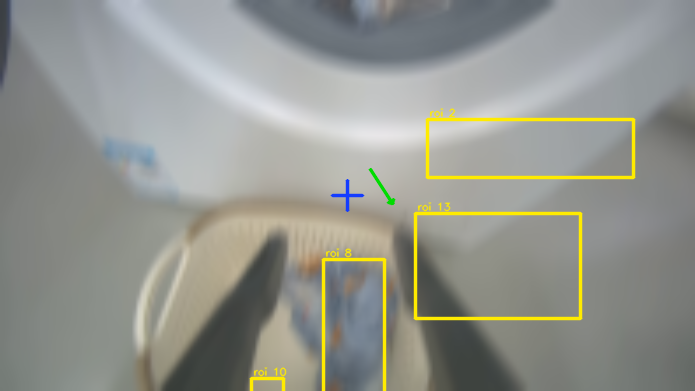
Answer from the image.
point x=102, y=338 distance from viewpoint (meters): 0.340
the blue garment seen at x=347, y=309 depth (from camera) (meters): 0.342
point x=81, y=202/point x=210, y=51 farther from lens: point x=81, y=202
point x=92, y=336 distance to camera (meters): 0.339
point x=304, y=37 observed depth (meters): 0.236
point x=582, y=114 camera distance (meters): 0.250
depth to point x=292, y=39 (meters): 0.237
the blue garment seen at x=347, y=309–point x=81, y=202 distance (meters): 0.466
